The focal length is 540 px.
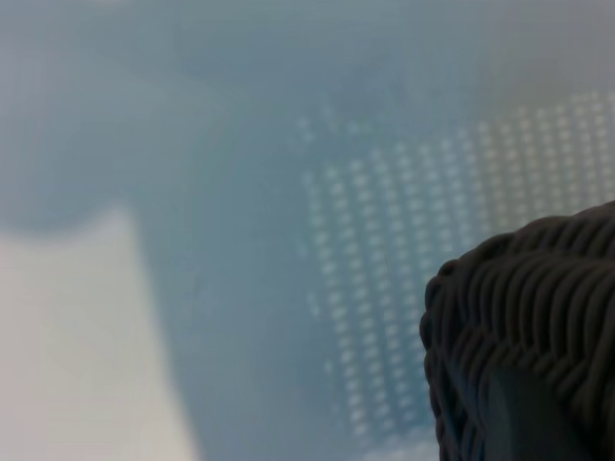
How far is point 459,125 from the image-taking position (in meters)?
0.110

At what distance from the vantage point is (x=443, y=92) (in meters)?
0.107

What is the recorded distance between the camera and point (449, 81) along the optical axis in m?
0.108

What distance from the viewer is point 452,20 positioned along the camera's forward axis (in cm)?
10.7

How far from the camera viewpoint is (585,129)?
0.123 meters

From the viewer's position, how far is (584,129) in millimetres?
123

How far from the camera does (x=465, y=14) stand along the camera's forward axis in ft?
0.353

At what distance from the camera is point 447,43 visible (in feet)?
0.351

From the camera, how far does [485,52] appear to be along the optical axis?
0.362 feet
